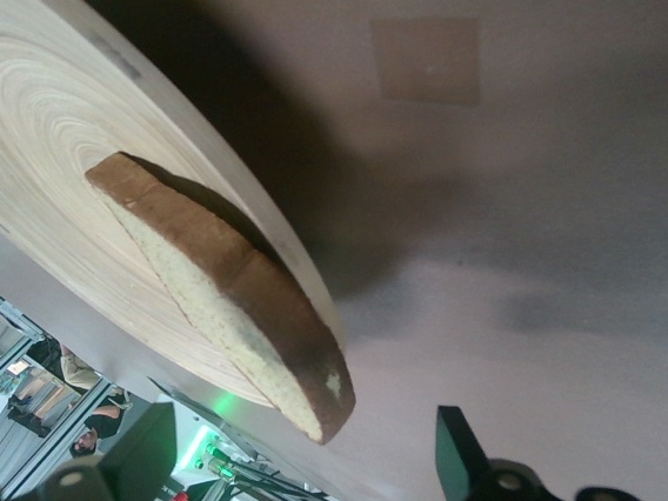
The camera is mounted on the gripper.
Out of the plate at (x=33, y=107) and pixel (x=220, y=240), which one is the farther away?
The plate at (x=33, y=107)

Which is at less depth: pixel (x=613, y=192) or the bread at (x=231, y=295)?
Pixel (x=613, y=192)

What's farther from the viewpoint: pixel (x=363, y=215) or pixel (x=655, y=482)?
Pixel (x=655, y=482)

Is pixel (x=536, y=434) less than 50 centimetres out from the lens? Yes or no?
Yes

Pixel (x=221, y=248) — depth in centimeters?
Around 15.8 centimetres

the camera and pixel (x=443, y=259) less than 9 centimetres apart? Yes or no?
No

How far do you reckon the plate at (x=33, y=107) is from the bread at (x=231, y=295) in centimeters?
Around 15.8 centimetres

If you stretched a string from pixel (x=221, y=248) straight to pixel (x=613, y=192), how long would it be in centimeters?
Around 12.0 centimetres

